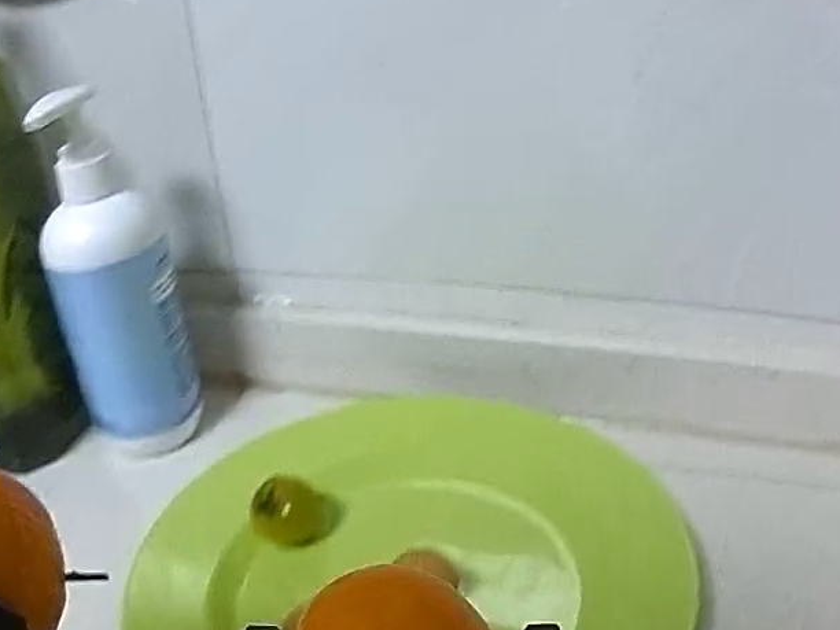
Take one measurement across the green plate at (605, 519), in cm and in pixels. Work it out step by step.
Physical size ~ 22.5 cm
Opposite edges: (133, 561), (695, 556)
Size in pixels = sqrt((695 - 133)**2 + (561 - 556)**2) = 562 px
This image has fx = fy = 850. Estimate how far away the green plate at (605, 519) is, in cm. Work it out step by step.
Depth = focal length * physical size / size in pixels = 850 * 22.5 / 562 = 34.0 cm
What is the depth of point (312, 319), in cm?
44.4
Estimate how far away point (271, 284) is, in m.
0.455
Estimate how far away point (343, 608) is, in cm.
11.6
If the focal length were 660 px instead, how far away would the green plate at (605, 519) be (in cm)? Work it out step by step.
Depth = focal length * physical size / size in pixels = 660 * 22.5 / 562 = 26.4 cm
